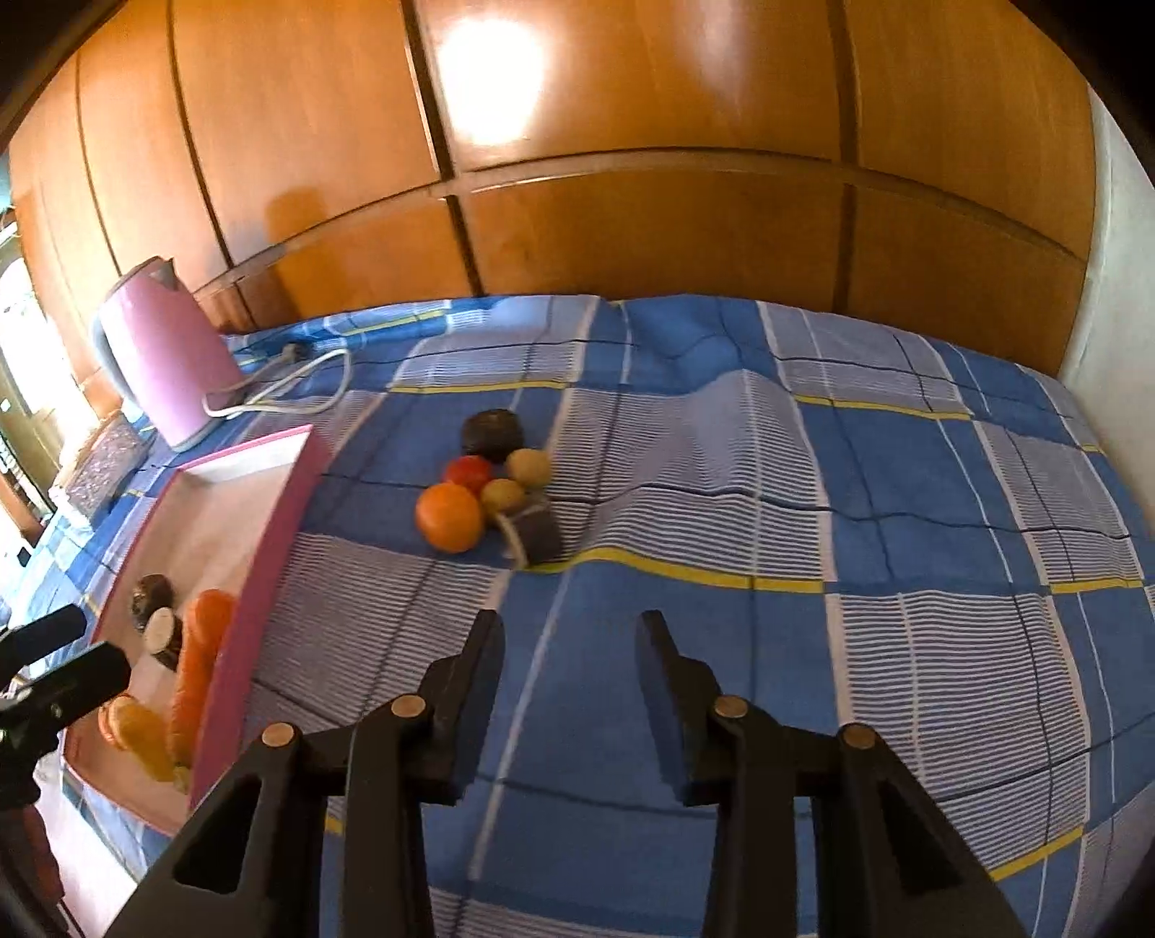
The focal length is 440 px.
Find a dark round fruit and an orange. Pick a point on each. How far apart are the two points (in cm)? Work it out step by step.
Dark round fruit: at (491, 434), depth ≈ 27.7 cm
Orange: at (451, 522), depth ≈ 22.2 cm
Difference in the image plane ≈ 5.5 cm
Depth difference = 27.7 − 22.2 = 5.5 cm
Straight-line distance = √(difference in the image plane² + depth difference²) = √(5.5² + 5.5²) = 7.8 cm
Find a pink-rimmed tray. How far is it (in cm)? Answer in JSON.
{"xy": [222, 522], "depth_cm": 28.0}
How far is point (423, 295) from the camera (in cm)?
45.9
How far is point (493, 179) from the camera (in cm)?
35.1
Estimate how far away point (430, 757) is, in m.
0.07
